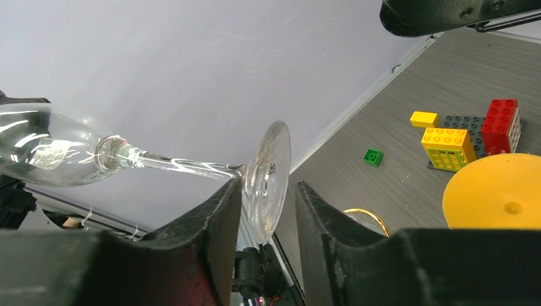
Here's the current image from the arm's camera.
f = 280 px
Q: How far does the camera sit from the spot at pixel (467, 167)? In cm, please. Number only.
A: 19.8
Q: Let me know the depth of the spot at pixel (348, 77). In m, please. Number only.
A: 0.784
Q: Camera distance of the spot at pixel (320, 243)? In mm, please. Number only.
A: 73
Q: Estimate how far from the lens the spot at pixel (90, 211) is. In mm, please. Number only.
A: 708
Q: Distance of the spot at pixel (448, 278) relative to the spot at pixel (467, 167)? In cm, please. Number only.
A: 20.7
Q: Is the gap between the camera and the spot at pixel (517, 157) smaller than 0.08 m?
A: No
